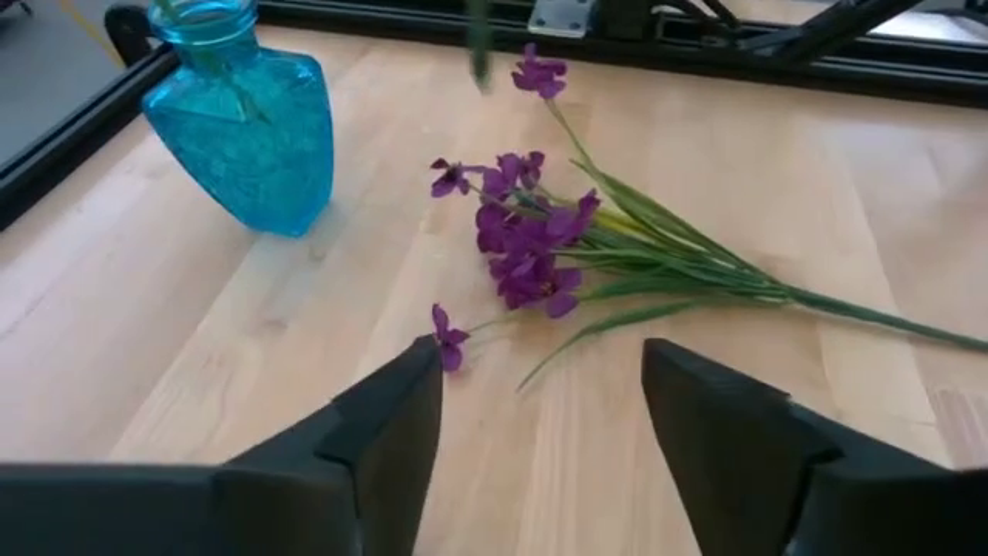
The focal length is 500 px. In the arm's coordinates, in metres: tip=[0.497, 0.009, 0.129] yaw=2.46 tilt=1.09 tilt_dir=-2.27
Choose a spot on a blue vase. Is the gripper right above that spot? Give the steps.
Blue vase: pixel (247, 132)
Where the gripper would land: (516, 539)
Error right in the picture ≈ -0.133 m
Error up in the picture ≈ 0.159 m
Picture right, in the arm's axes = (cos(yaw), sin(yaw)) = (cos(2.46), sin(2.46)) = (-0.777, 0.630)
Picture up, in the arm's axes = (-sin(yaw), cos(yaw)) = (-0.630, -0.777)
Move = error right × picture right + error up × picture up = -0.133 × (-0.777, 0.630) + 0.159 × (-0.630, -0.777) = (0.003, -0.207) m
New position = tip + move = (0.497, 0.009) + (0.003, -0.207) = (0.500, -0.198) m
Distance to move = √(0.003² + (-0.207)²) = 0.207 m
Lined up (within 0.02 m)? 0.207 ≥ 0.02, so no
